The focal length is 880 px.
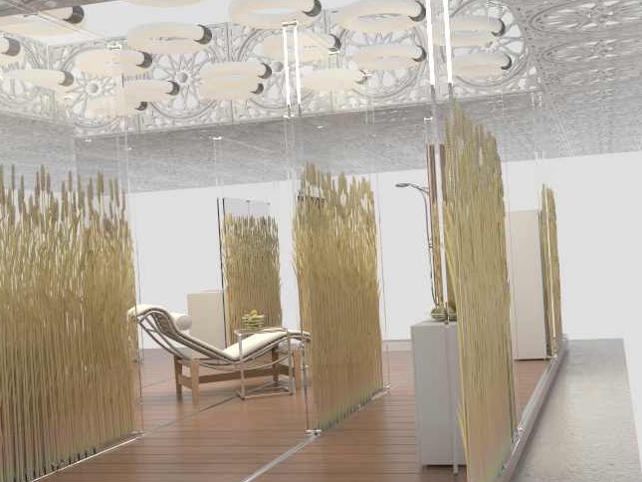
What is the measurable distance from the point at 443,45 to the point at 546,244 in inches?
200

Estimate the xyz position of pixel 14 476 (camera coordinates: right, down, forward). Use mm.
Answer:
(-1584, 1222, 4705)

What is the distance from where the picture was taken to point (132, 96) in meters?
9.99

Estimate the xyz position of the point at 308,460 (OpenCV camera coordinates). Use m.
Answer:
(-0.07, 1.21, 4.86)

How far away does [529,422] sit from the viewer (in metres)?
5.68

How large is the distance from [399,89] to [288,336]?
390cm

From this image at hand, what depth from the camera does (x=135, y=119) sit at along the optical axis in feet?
36.5

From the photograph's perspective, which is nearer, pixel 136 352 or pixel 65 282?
pixel 65 282

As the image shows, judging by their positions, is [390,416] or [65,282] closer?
[65,282]

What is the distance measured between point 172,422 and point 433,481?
2.75 meters

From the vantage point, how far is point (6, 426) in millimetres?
4673

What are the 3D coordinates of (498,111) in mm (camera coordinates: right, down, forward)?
(993, -729, 4898)

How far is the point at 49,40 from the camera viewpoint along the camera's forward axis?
17.2 feet

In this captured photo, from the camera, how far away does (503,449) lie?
13.9 ft

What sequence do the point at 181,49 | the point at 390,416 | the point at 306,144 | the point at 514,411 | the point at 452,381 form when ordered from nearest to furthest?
1. the point at 452,381
2. the point at 514,411
3. the point at 306,144
4. the point at 390,416
5. the point at 181,49

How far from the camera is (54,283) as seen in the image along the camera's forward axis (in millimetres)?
5134

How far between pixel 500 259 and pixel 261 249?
6.99m

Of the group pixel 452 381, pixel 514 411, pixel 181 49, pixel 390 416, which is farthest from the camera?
pixel 181 49

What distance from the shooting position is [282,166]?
51.3ft

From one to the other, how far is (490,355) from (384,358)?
10.2 feet

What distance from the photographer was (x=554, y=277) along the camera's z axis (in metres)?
8.84

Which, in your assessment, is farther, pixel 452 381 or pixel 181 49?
pixel 181 49

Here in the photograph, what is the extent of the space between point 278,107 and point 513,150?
19.2 ft
